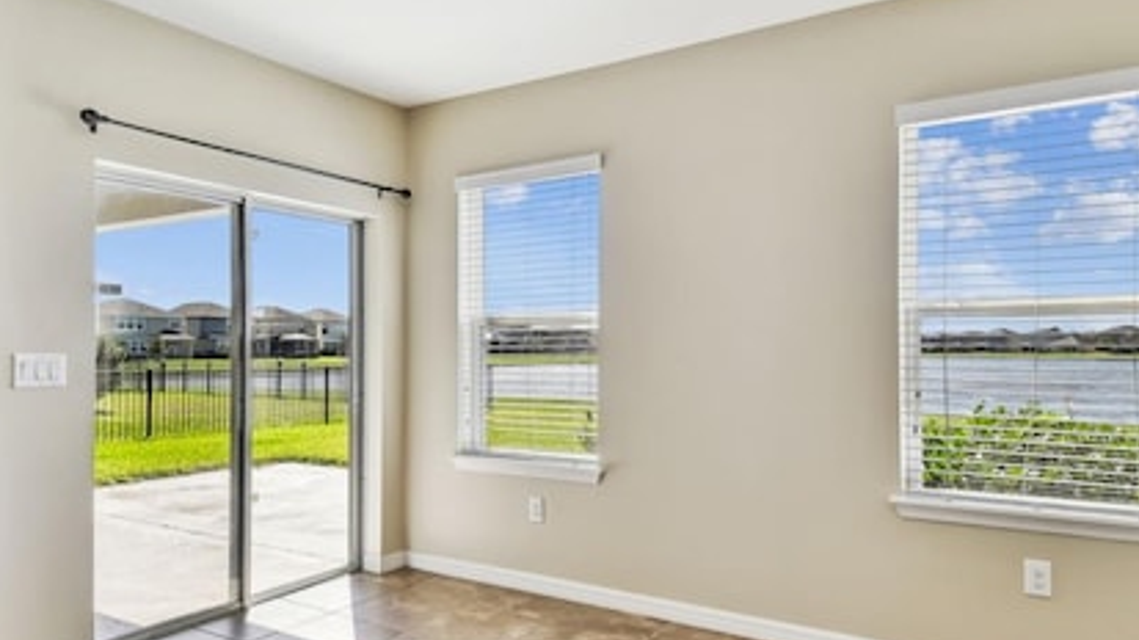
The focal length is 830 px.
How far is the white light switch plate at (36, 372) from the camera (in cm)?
313.1
